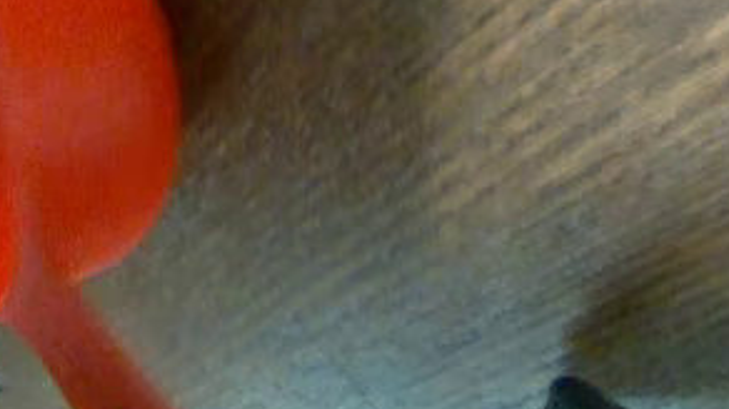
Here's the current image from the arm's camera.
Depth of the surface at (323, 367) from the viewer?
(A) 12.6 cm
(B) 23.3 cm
(A)

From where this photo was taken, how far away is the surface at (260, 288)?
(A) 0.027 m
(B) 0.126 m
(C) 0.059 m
(B)

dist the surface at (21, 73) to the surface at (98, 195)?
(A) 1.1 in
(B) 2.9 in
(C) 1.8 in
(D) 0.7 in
(D)

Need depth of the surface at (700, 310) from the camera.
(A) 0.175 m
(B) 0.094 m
(B)

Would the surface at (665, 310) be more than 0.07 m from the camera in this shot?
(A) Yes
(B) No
(A)

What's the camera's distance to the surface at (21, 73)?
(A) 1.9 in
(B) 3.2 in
(B)

